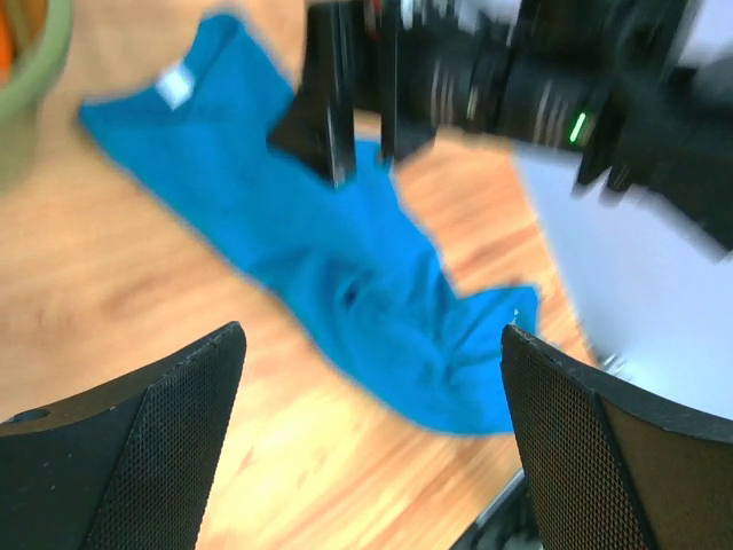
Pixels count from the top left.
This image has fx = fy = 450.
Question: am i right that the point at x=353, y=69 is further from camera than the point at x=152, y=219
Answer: No

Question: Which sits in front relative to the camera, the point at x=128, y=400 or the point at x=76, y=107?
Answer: point at x=128, y=400

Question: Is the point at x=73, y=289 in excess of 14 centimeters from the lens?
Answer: Yes

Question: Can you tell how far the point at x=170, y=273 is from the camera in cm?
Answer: 36.2

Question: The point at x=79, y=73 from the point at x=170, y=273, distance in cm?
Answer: 17.2

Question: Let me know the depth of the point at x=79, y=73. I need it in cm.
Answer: 35.1

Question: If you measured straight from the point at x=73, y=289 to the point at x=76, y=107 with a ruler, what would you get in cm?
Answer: 14.4

